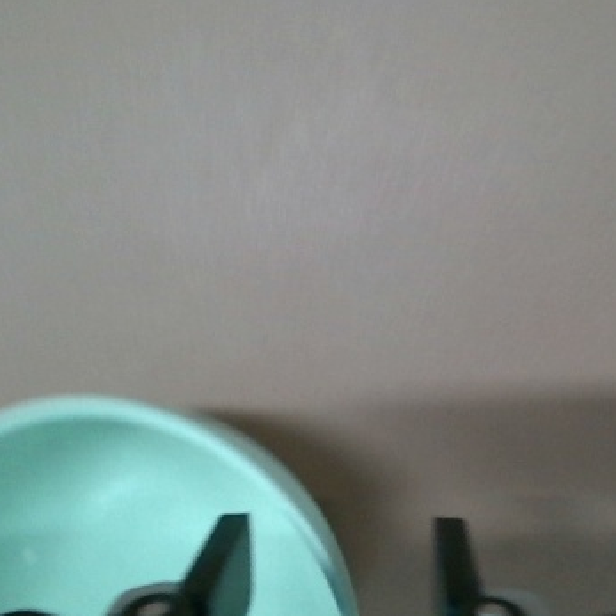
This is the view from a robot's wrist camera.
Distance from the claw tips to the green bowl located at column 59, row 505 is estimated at 10.0 centimetres.
